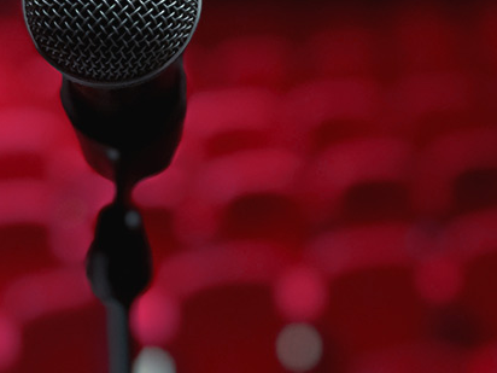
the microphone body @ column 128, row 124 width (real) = 3 centimeters
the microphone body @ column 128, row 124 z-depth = 33 centimeters
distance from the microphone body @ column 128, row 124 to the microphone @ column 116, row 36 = 3 centimeters
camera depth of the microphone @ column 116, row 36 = 31 centimeters
